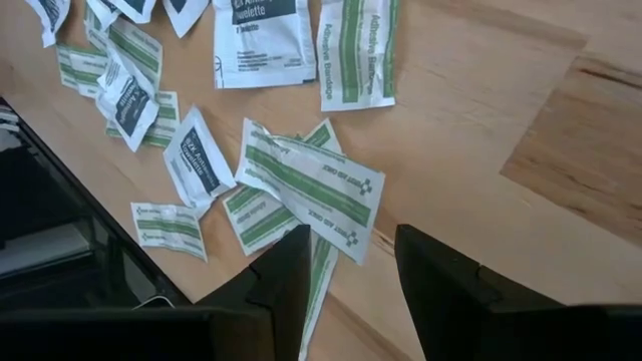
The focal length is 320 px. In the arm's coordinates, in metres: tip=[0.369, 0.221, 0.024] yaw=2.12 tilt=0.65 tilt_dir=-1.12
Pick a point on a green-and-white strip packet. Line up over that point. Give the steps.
Green-and-white strip packet: pixel (168, 229)
Spot straight below the gripper: (389, 212)
Gap right in the image ~ -0.158 m
Gap up in the image ~ -0.050 m
Image right, in the arm's axes = (cos(yaw), sin(yaw)) = (cos(2.12), sin(2.12)) = (-0.522, 0.853)
Image up, in the arm's axes = (-sin(yaw), cos(yaw)) = (-0.853, -0.522)
Move = gap right * image right + gap up * image up = -0.158 * (-0.522, 0.853) + (-0.050) * (-0.853, -0.522) = (0.125, -0.109) m
Target = tip + move = (0.369, 0.221) + (0.125, -0.109) = (0.494, 0.112) m
Distance to move = sqrt(0.125**2 + (-0.109)**2) = 0.166 m
Lined up to begin with (within 0.02 m)? 0.166 >= 0.02, so no
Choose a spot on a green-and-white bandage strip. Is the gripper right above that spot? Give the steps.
Green-and-white bandage strip: pixel (328, 189)
Spot straight below the gripper: (389, 212)
Gap right in the image ~ -0.028 m
Gap up in the image ~ 0.004 m
Image right, in the arm's axes = (cos(yaw), sin(yaw)) = (cos(2.12), sin(2.12)) = (-0.522, 0.853)
Image up, in the arm's axes = (-sin(yaw), cos(yaw)) = (-0.853, -0.522)
Move = gap right * image right + gap up * image up = -0.028 * (-0.522, 0.853) + 0.004 * (-0.853, -0.522) = (0.011, -0.026) m
Target = tip + move = (0.369, 0.221) + (0.011, -0.026) = (0.380, 0.195) m
Distance to move = sqrt(0.011**2 + (-0.026)**2) = 0.028 m
Lined up (within 0.02 m)? 0.028 >= 0.02, so no
